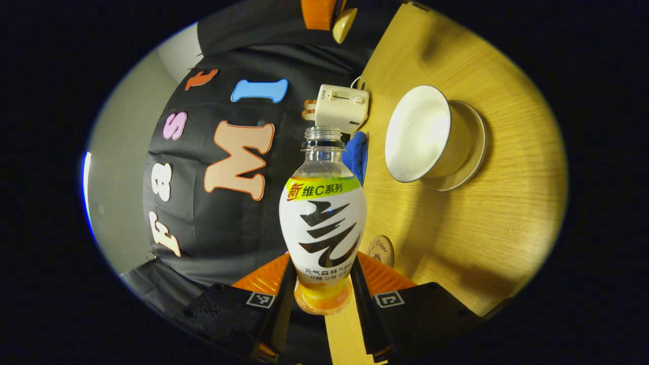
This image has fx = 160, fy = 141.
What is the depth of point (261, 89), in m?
0.62
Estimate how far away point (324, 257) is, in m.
0.09
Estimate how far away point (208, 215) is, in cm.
64.7
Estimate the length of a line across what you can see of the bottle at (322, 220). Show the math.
Actual span: about 5.0 cm
Opposite edges: (280, 220), (365, 220)
Apparent span = 365 - 280 = 85 px
